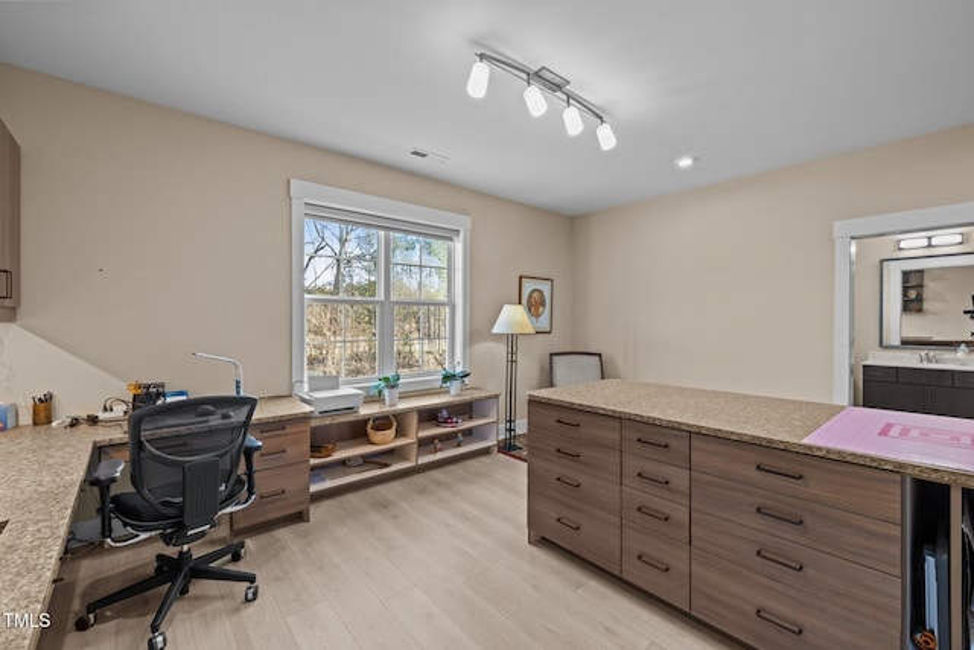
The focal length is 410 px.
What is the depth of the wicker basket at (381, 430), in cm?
325.4
